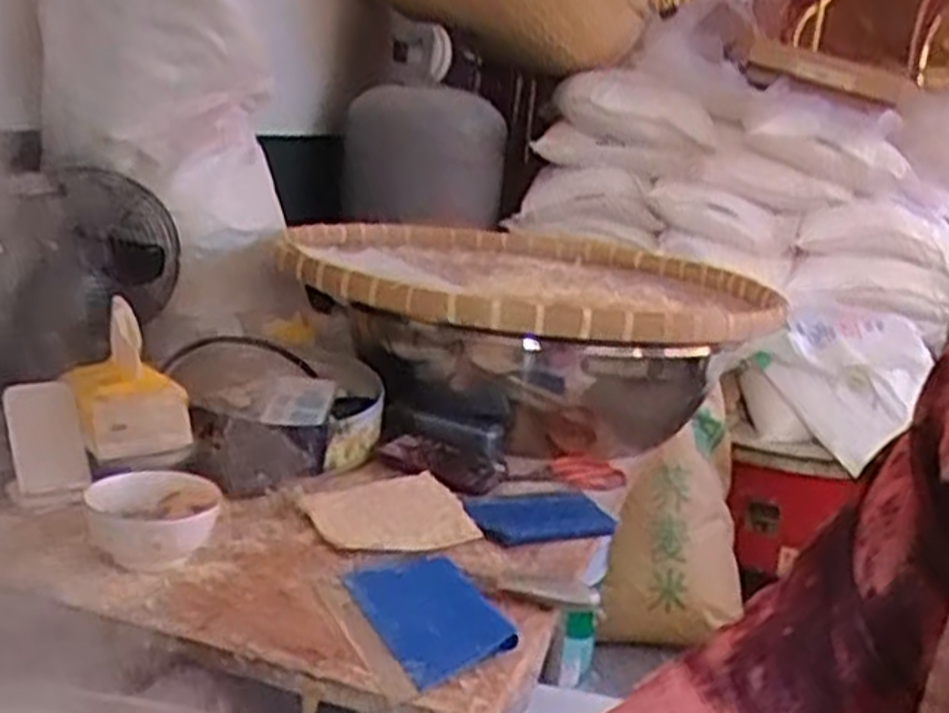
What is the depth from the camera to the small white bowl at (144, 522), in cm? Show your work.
Opposite edges: (83, 499), (223, 499)
Physical size parallel to the image plane ≈ 13.2 cm
Size in pixels = 223 - 83 = 140 px
Focal length ≈ 1010 px
Depth = focal length * physical size / size in pixels = 1010 * 13.2 / 140 = 95.2 cm
